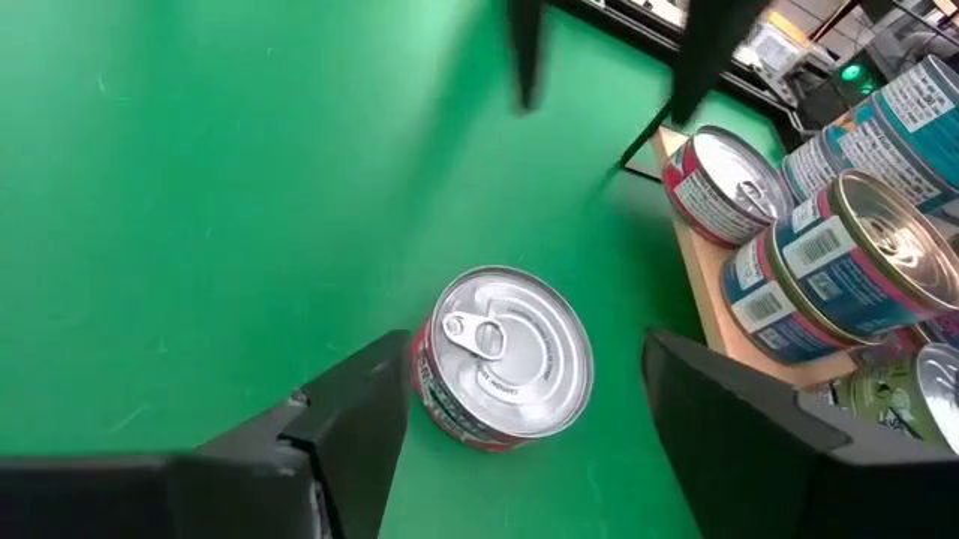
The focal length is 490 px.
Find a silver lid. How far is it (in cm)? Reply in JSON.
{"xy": [740, 171], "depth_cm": 33.2}
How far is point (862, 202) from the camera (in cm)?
26.0
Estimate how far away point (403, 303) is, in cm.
25.6
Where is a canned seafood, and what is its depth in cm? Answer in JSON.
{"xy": [501, 346], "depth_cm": 22.6}
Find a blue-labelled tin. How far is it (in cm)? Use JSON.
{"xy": [871, 261], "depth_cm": 22.6}
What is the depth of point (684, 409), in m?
0.09
